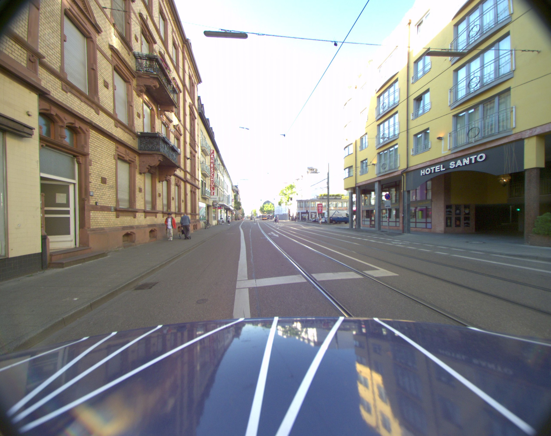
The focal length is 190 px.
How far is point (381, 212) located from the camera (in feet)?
75.0

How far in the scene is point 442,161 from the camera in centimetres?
1257

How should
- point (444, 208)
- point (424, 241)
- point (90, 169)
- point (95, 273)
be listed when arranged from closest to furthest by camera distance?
point (95, 273) < point (90, 169) < point (424, 241) < point (444, 208)

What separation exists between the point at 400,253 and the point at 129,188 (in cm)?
1270

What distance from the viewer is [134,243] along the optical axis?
9.10 meters

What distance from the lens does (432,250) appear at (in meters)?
9.51

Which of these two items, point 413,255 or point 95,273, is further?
point 413,255

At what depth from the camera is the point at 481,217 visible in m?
21.0

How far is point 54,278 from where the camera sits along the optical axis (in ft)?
15.8

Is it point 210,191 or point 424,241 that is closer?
point 424,241

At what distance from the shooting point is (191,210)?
18.8m

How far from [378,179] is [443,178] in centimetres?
488

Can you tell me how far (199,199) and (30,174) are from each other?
58.1 feet

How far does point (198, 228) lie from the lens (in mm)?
20325

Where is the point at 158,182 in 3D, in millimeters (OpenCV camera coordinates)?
(-7169, -2245, 11703)

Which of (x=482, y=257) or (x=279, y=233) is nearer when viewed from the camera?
(x=482, y=257)

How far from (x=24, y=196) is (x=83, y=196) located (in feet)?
6.25

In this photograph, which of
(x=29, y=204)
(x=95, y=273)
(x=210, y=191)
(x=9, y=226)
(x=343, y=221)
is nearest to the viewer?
(x=9, y=226)

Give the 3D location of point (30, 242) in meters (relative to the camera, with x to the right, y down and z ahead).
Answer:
(-5.92, 0.55, 4.66)

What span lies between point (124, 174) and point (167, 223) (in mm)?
3530

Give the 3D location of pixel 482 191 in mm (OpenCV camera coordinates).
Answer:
(16873, -2375, 15893)

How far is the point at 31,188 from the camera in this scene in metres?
4.66

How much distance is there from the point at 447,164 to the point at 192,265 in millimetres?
15815
